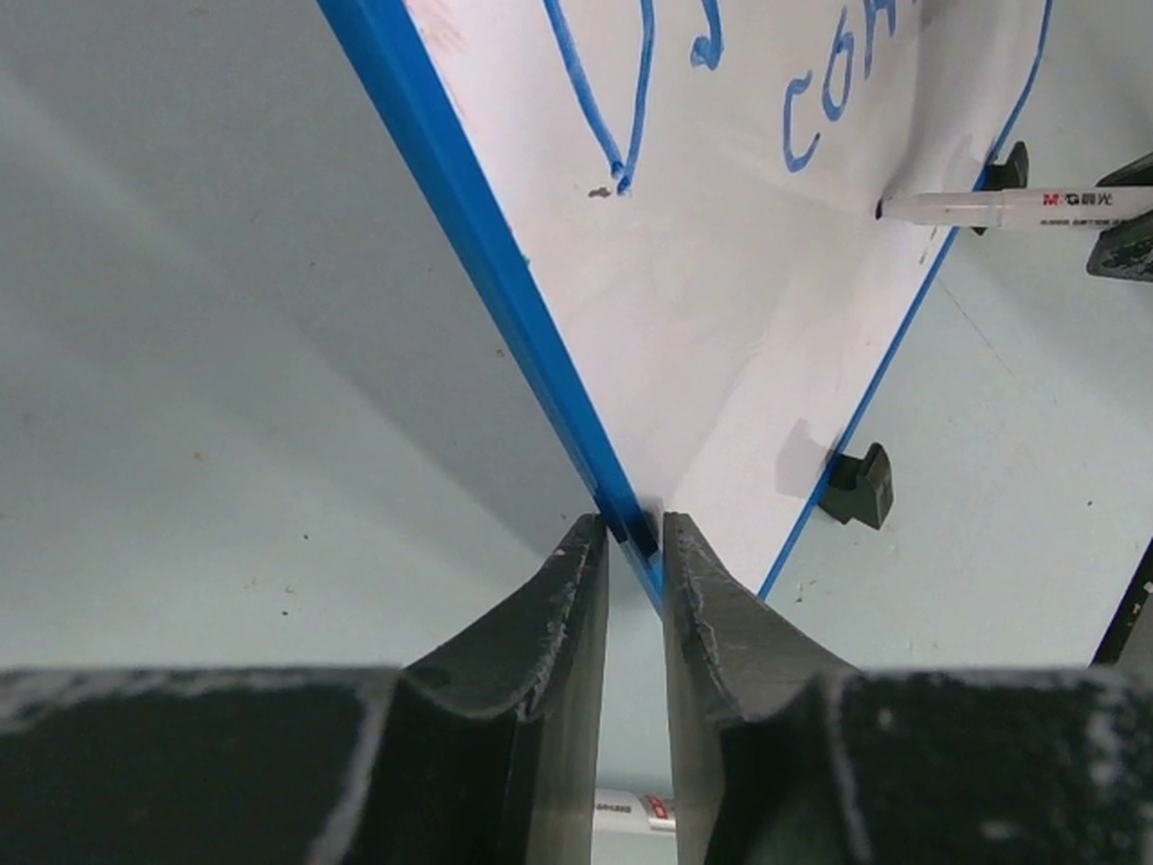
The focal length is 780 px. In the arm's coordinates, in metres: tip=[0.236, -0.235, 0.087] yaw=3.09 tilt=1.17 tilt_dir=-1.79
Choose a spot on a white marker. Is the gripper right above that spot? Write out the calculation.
White marker: pixel (1015, 208)
Where the gripper would land: (633, 532)
Offset right in the picture ≈ 0.099 m
Offset up in the picture ≈ 0.084 m
Picture right, in the arm's axes = (cos(yaw), sin(yaw)) = (cos(3.09), sin(3.09)) = (-0.999, 0.052)
Picture up, in the arm's axes = (-sin(yaw), cos(yaw)) = (-0.052, -0.999)
Move = offset right × picture right + offset up × picture up = 0.099 × (-0.999, 0.052) + 0.084 × (-0.052, -0.999) = (-0.103, -0.079) m
Goal = tip + move = (0.236, -0.235) + (-0.103, -0.079) = (0.133, -0.314) m
Length of the move = √((-0.103)² + (-0.079)²) = 0.130 m
Lined up (within 0.02 m)? 0.130 ≥ 0.02, so no
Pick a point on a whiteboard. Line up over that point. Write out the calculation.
Whiteboard: pixel (660, 145)
Where the gripper would land: (633, 532)
Offset right in the picture ≈ -0.014 m, ignoring height (the point only appears right of the landing spot because of the viewpoint)
Offset up in the picture ≈ 0.050 m
Picture right, in the arm's axes = (cos(yaw), sin(yaw)) = (cos(3.09), sin(3.09)) = (-0.999, 0.052)
Picture up, in the arm's axes = (-sin(yaw), cos(yaw)) = (-0.052, -0.999)
Move = offset right × picture right + offset up × picture up = -0.014 × (-0.999, 0.052) + 0.050 × (-0.052, -0.999) = (0.011, -0.051) m
Goal = tip + move = (0.236, -0.235) + (0.011, -0.051) = (0.247, -0.286) m
Length of the move = √(0.011² + (-0.051)²) = 0.052 m
Lined up to begin with (within 0.02 m)? 0.052 ≥ 0.02, so no
